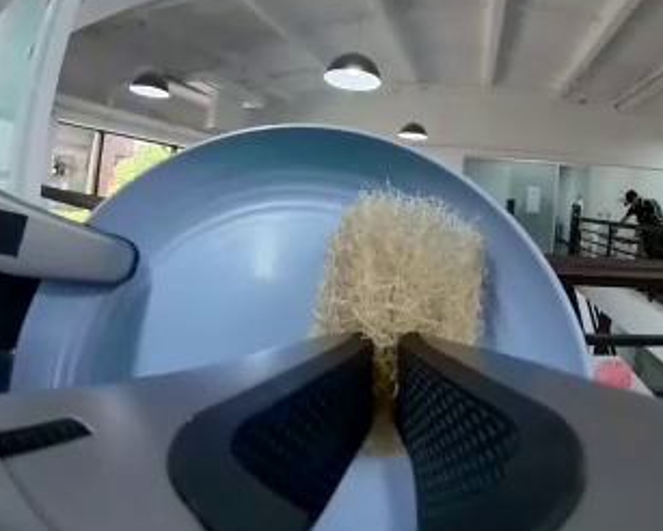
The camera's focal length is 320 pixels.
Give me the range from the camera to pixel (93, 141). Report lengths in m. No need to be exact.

Estimated at 4.85 m.

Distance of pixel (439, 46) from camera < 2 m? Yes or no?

No

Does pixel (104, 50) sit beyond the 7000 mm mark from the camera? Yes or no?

No

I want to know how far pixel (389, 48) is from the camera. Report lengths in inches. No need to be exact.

The depth is 165 in.

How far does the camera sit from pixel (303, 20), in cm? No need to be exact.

About 367 cm.

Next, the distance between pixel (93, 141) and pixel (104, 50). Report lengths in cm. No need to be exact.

Roughly 161 cm in a straight line.

